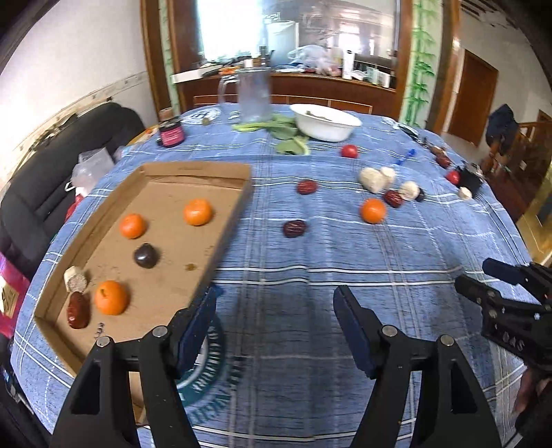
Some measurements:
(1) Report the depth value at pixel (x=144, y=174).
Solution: 30.4 cm
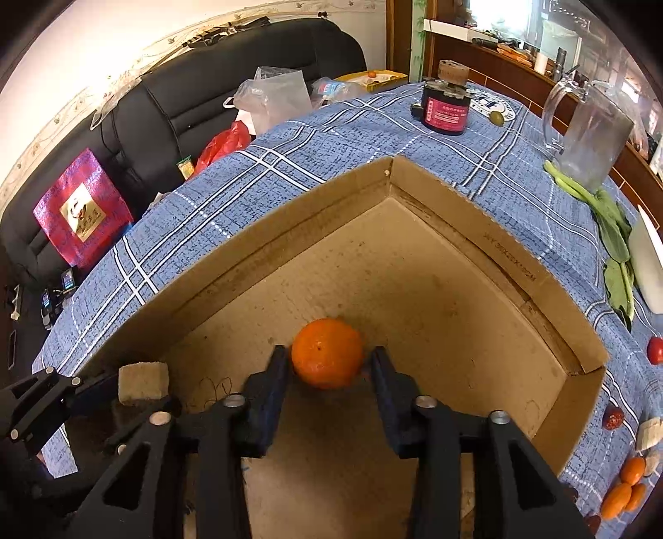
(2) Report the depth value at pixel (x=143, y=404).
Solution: 10.0 cm
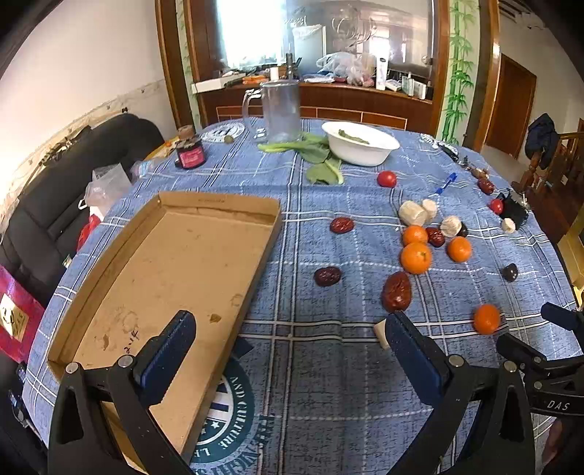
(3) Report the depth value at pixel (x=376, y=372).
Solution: 16.0 cm
